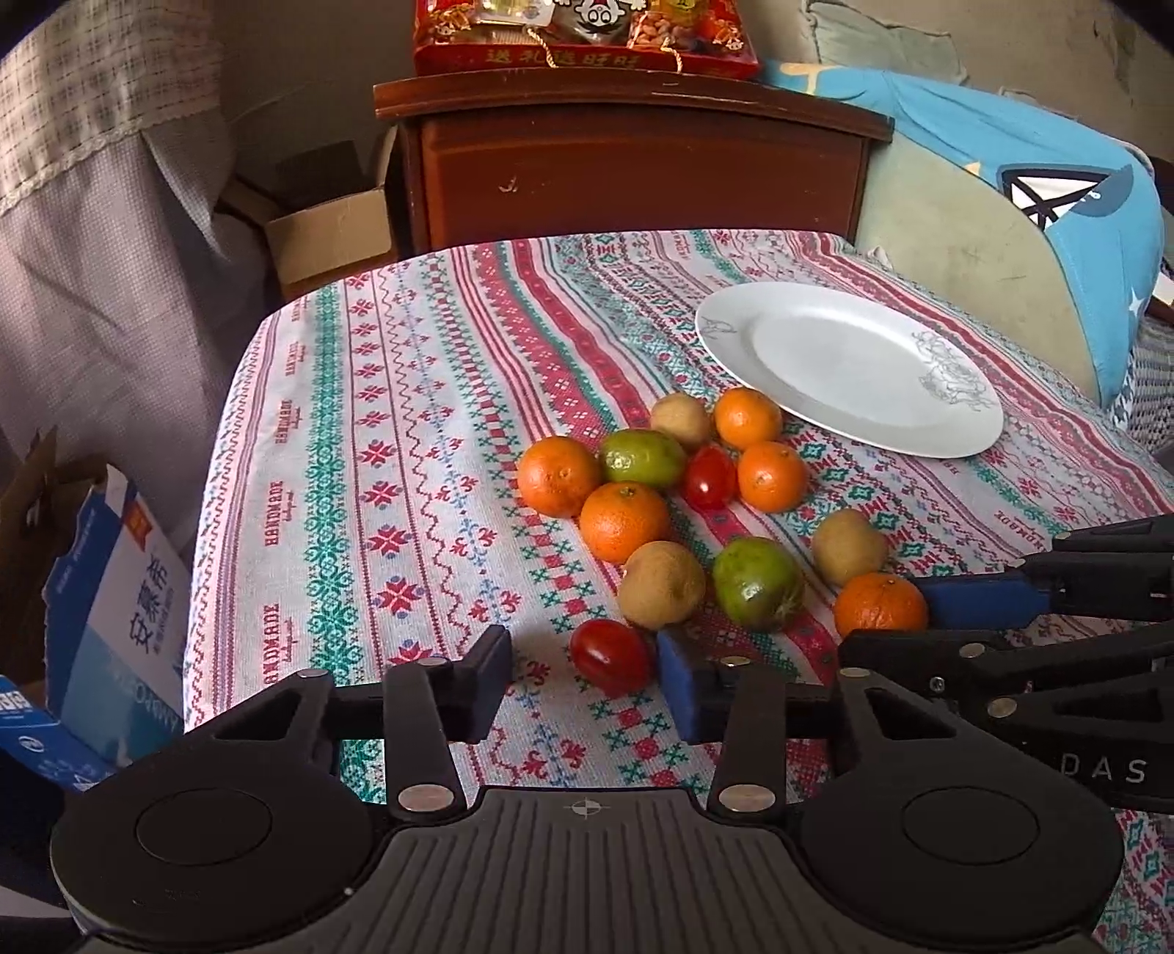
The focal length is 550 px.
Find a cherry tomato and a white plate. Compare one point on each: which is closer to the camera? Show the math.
Cherry tomato: pixel (711, 475), depth ≈ 21.5 cm
White plate: pixel (845, 362), depth ≈ 30.7 cm
Depths: 21.5 < 30.7
Answer: cherry tomato
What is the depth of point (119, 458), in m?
0.370
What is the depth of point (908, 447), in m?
0.233
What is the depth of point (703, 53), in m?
0.474
